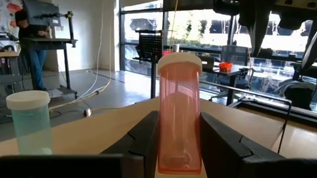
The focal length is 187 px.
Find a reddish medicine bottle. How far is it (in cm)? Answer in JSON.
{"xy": [178, 116], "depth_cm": 9.8}
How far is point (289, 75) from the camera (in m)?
3.16
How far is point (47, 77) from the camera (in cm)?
396.8
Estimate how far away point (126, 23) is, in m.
4.96
